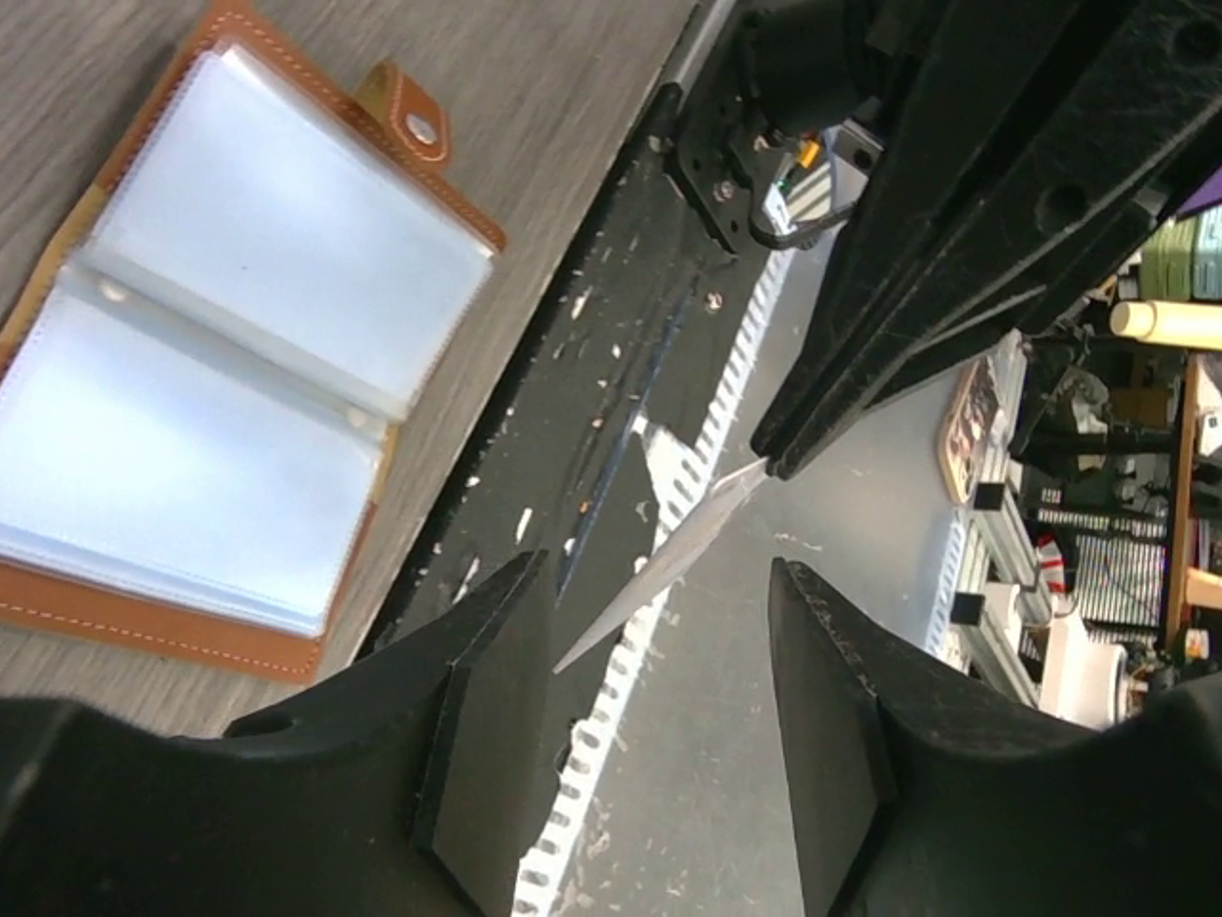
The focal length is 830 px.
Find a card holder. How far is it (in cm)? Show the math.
Position in the image: (140, 505)
Edges: (85, 636), (329, 80)
Size in the image = √((329 − 85)² + (636 − 80)²) = 607 px
Physical size ≈ 15.5 cm
Distance from the camera = focal length × physical size / size in the image = 830 × 15.5 / 607 = 21.2 cm
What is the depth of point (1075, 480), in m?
3.86
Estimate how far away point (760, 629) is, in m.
0.46
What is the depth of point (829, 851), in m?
0.09
